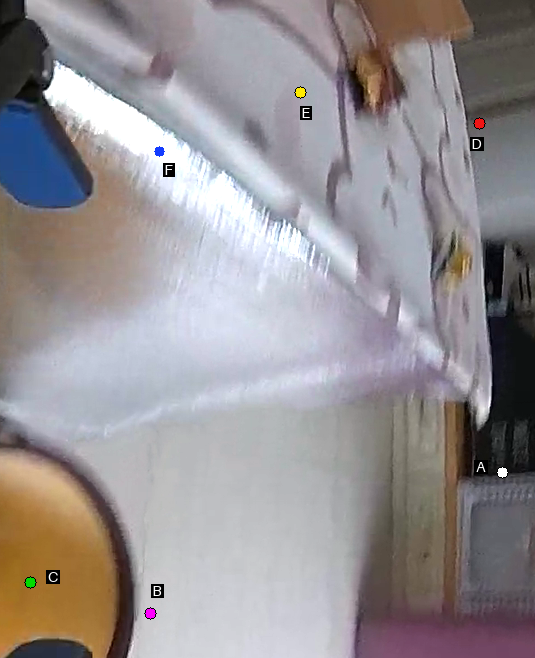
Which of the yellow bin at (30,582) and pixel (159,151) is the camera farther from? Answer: The yellow bin at (30,582).
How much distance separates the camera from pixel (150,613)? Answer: 1.230 metres.
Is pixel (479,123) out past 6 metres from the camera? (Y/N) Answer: N.
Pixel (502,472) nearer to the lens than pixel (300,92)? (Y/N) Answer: N.
